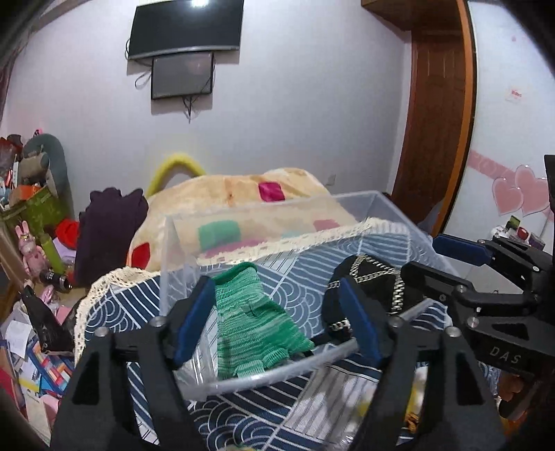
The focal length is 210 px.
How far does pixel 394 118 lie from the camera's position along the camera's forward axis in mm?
1778

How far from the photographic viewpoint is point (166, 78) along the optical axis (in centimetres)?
93.6

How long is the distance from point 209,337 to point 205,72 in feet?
4.553

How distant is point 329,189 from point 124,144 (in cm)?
175.0

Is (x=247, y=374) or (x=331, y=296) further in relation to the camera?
(x=331, y=296)

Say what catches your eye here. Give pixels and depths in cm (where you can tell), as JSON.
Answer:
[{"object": "wooden door", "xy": [437, 113], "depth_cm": 136.1}, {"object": "green knit glove", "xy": [253, 322], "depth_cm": 16.1}, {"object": "clear plastic bin", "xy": [277, 204]}]

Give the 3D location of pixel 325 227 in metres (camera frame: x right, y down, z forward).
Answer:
(0.062, 0.004, 0.270)

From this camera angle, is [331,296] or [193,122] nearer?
[331,296]

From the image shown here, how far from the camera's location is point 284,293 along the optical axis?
220mm

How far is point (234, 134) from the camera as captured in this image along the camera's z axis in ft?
4.489

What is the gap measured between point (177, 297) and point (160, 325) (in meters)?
0.084

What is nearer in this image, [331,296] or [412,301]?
[412,301]

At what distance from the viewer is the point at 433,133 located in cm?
147.0

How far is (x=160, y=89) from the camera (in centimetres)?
95.7

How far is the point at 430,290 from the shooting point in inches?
4.05

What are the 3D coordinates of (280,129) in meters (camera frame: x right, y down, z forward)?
(0.020, -0.705, 1.472)

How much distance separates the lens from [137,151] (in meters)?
1.150

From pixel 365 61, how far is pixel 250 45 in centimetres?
102.6
